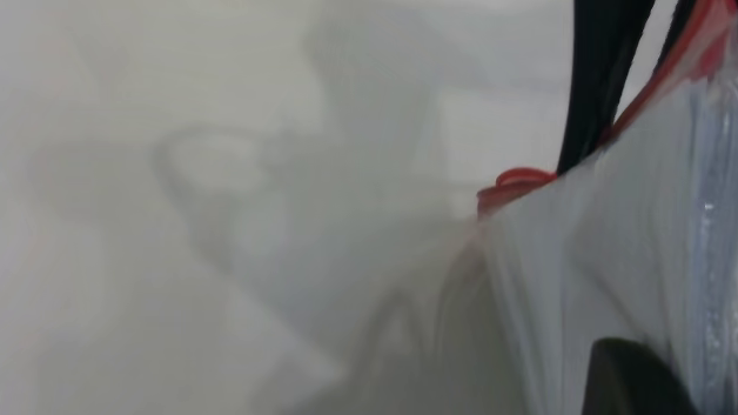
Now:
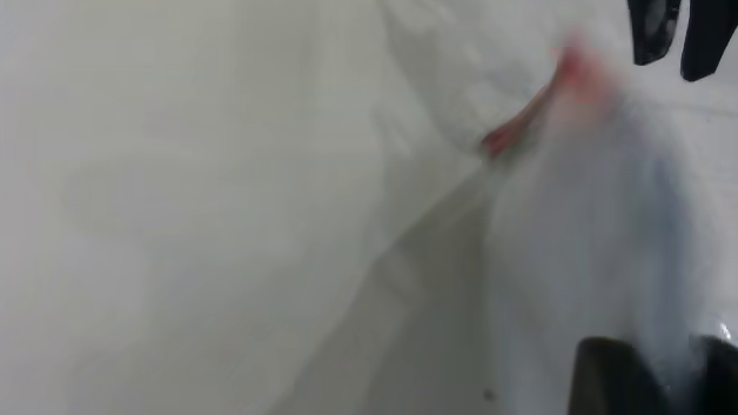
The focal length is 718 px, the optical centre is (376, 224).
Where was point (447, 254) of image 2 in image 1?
[377, 291]
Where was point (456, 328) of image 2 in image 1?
[391, 375]
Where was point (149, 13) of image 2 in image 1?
[27, 45]
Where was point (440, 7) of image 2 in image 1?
[358, 9]
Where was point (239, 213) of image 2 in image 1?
[139, 270]
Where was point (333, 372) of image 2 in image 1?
out of view
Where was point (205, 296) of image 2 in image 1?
[102, 374]
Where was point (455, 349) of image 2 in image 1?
[390, 400]
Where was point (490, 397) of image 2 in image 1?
out of view
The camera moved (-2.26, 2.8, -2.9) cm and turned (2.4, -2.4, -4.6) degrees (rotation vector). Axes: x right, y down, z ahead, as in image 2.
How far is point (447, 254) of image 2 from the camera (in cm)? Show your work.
Match in image 1: (377, 291)
Lens distortion: small
Without the rotation = (377, 291) rotated by (-2.4, 2.4, 4.6) degrees = (401, 323)
Shift in y = 323 - 254 = 69 px
Pixels from centre = 323 - 224 = 99 px
Depth = (focal length · move down - pixels from centre · move ahead) / shift = (718 · 2.8 - 99 · (-2.9)) / 69 = (2010.4 - (-287.1)) / 69 = 2297.5 / 69 = 33.3 cm
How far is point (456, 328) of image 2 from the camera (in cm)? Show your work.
Match in image 1: (391, 375)
Lens distortion: small
Without the rotation = (391, 375) rotated by (-2.4, 2.4, 4.6) degrees = (408, 409)
Shift in y = 409 - 328 = 81 px
Pixels from centre = 409 - 224 = 185 px
Depth = (focal length · move down - pixels from centre · move ahead) / shift = (718 · 2.8 - 185 · (-2.9)) / 81 = (2010.4 - (-536.5)) / 81 = 2546.9 / 81 = 31.4 cm
